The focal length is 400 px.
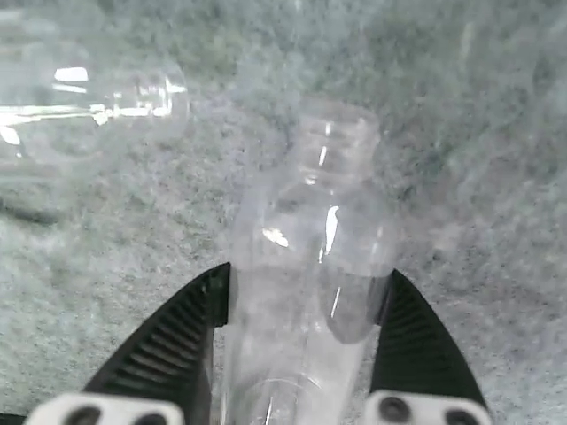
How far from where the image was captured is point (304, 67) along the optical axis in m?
0.113

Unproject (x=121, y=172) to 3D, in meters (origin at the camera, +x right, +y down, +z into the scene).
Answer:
(-0.057, -0.014, 0.135)

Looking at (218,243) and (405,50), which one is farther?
(218,243)

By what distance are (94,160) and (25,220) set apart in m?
0.042

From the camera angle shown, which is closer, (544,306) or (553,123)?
(553,123)

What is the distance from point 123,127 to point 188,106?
23 mm

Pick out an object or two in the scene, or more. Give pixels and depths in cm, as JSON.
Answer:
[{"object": "capless bottle", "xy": [310, 212], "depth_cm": 12.3}]

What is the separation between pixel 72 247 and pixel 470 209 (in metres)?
0.146

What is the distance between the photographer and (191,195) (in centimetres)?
13.7

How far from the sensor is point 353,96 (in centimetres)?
11.6

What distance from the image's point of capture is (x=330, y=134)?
0.381ft

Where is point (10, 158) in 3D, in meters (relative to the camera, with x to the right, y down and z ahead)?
(-0.095, -0.019, 0.135)

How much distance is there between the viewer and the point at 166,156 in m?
0.130

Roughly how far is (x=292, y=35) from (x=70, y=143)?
0.080 m

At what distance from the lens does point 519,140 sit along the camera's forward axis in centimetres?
12.0

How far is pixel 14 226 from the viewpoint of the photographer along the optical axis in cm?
15.0

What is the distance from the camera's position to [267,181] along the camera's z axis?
12.5cm
